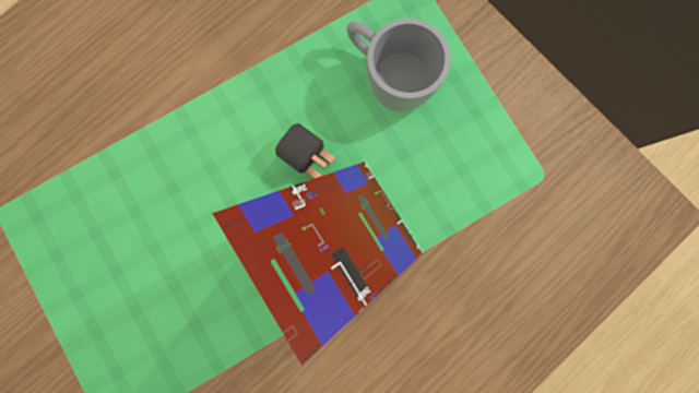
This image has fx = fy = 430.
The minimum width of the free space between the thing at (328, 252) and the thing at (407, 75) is 0.058 meters.
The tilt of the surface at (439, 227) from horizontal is 0 deg.
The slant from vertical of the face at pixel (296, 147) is 88 deg.
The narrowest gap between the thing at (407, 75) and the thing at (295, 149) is 0.067 meters.
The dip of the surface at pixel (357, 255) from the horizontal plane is 54 deg.
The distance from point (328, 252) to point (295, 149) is 0.123 meters.
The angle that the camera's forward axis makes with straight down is 6 deg.
